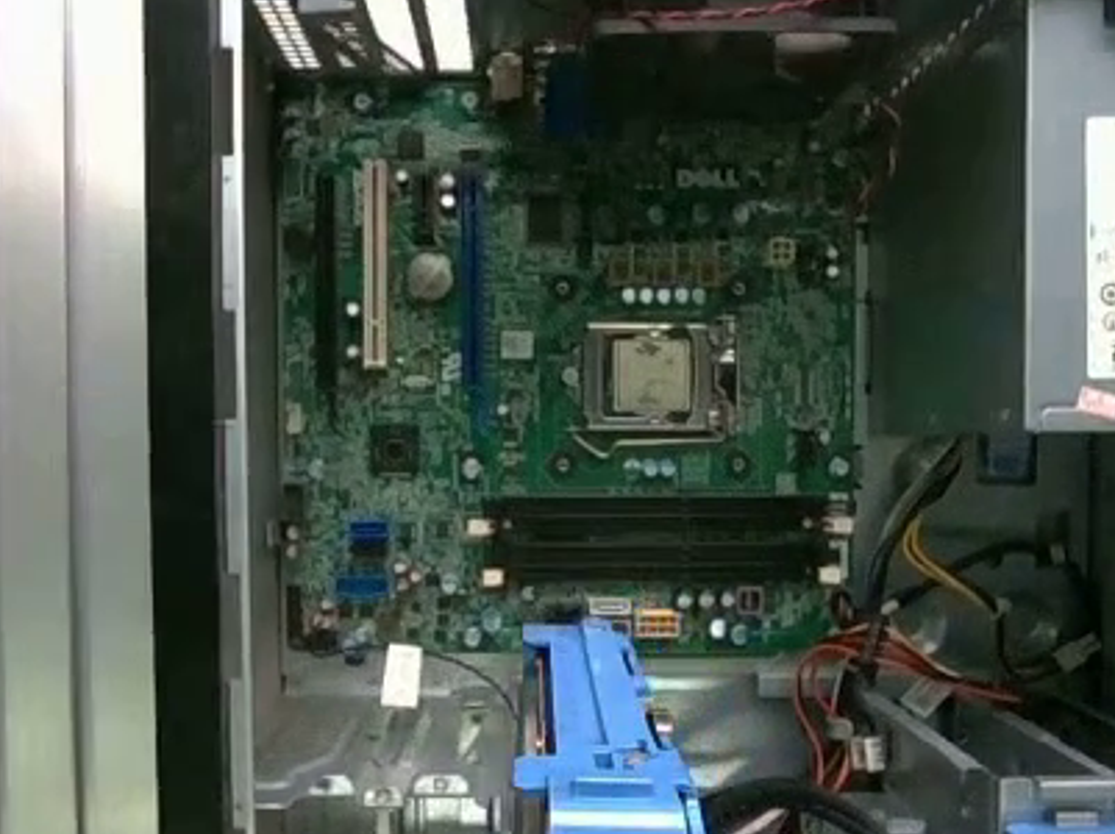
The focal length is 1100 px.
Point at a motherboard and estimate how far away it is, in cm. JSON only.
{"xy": [568, 329], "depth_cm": 47.0}
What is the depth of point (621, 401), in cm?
46.6
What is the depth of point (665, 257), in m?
0.468
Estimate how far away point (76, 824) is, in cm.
49.6
